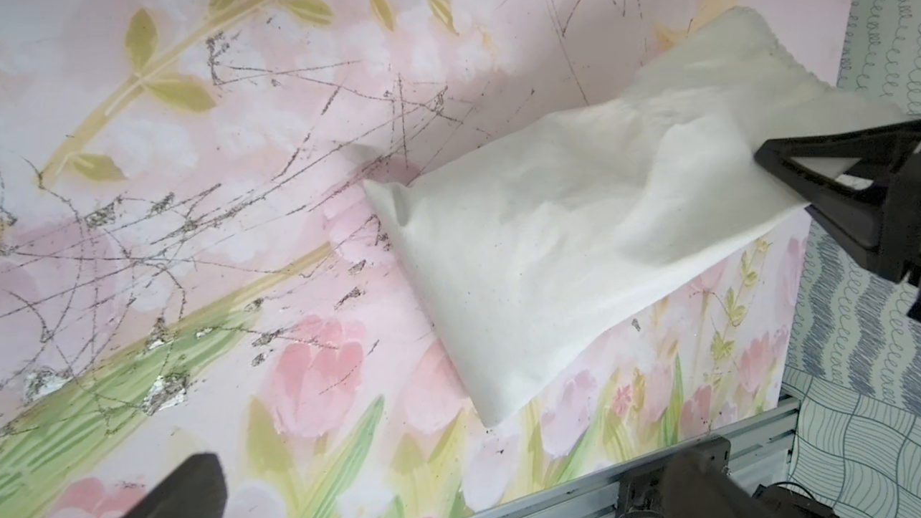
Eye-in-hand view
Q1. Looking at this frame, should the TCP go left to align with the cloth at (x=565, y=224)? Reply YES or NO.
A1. NO

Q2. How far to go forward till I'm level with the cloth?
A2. Approximately 18 cm.

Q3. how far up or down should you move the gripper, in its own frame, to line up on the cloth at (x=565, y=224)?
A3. Down by 4 cm.

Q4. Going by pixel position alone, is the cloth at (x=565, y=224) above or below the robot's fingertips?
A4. Above.

